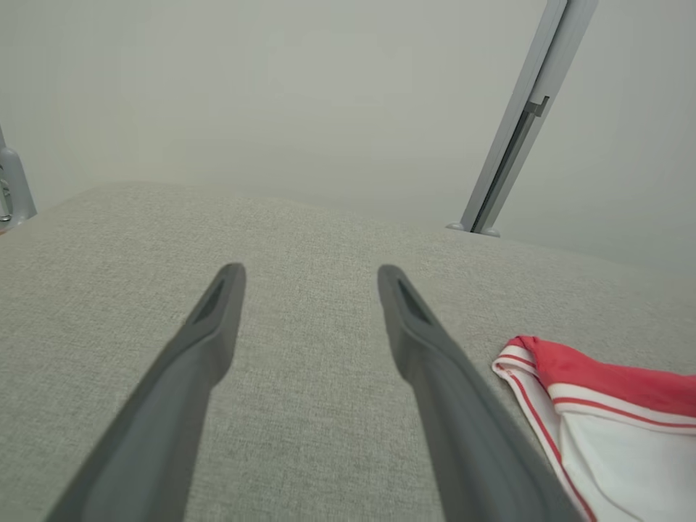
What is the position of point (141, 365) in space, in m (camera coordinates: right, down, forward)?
(-0.125, 0.064, 0.209)

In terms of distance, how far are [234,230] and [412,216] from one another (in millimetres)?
479

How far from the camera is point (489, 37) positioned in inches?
22.43

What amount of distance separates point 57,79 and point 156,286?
26.21 inches

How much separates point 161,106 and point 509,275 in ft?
2.204

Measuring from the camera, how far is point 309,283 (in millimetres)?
298

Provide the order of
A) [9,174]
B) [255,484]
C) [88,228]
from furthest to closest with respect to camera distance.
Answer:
1. [9,174]
2. [88,228]
3. [255,484]

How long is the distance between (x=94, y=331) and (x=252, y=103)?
540 millimetres

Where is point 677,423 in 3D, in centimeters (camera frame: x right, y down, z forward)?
(21.2, 10.5, 23.4)

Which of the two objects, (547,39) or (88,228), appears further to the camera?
(547,39)

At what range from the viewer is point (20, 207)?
0.805 m

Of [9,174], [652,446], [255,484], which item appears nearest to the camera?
[255,484]

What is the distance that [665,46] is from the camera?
1.861ft

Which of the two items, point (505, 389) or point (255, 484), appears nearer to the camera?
point (255, 484)

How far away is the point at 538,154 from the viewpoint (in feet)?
2.245

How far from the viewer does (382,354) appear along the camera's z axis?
246mm

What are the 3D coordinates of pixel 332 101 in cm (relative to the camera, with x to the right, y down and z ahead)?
(-2.7, -29.3, 63.4)

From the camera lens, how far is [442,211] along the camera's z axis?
0.755 metres

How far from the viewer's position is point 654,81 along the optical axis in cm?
59.8

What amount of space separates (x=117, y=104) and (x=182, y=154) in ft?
0.496

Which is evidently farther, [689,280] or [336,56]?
[336,56]

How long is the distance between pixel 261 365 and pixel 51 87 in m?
0.788

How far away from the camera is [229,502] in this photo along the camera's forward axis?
0.530ft
